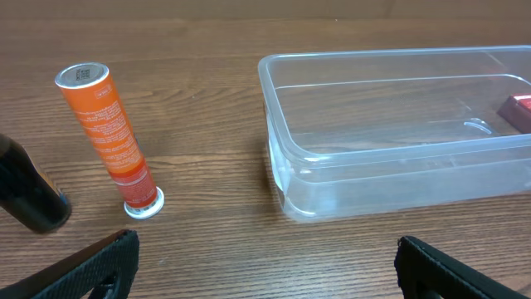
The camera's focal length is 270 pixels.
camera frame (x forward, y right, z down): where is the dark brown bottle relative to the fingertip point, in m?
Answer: [0.106, -0.175, 0.004]
